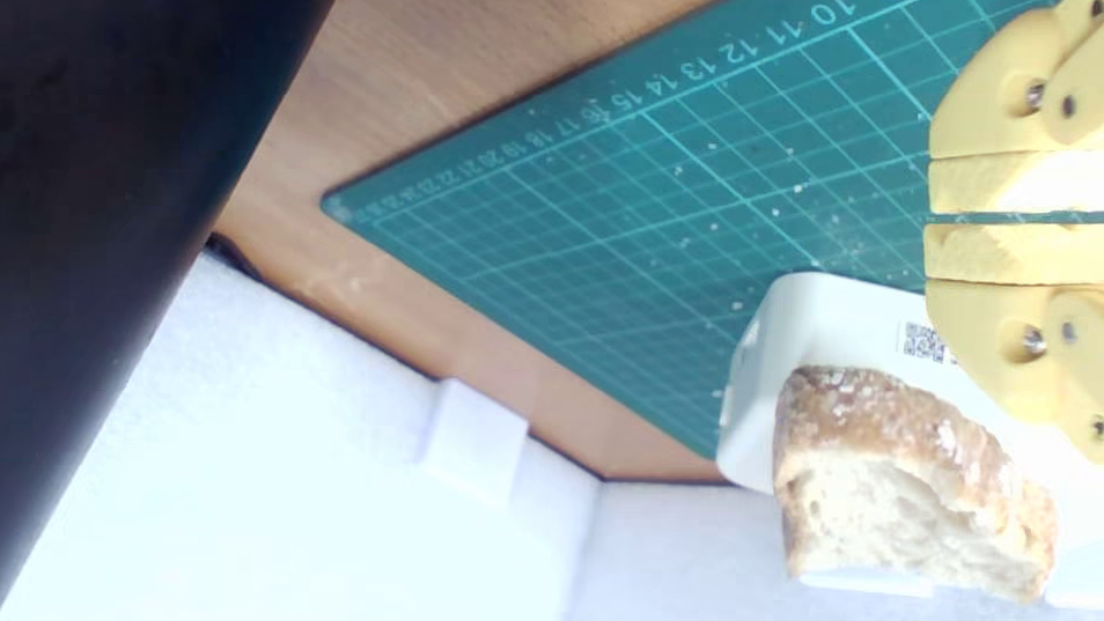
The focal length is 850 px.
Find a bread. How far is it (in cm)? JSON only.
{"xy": [906, 494], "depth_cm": 30.1}
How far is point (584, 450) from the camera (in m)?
0.657
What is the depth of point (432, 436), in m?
0.599
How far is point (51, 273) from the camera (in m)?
0.122
